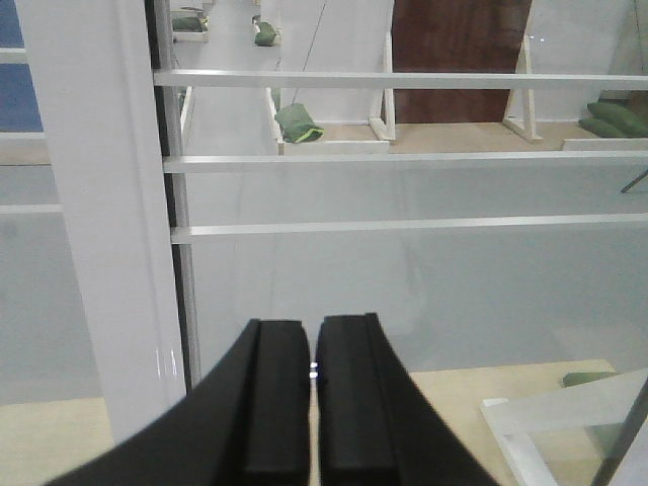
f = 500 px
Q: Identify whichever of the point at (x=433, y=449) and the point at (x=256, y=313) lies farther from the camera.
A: The point at (x=256, y=313).
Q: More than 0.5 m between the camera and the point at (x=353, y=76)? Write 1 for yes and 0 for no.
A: 0
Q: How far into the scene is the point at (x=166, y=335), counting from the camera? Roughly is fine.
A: Around 0.45 m.
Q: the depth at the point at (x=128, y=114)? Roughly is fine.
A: Around 0.35 m.
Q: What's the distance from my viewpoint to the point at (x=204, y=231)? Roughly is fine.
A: Around 0.39 m.
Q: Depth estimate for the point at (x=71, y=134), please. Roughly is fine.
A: Around 0.34 m.
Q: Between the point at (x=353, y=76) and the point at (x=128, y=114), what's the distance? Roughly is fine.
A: Around 0.16 m.
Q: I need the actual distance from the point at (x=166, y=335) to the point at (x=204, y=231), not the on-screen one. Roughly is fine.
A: Around 0.13 m.
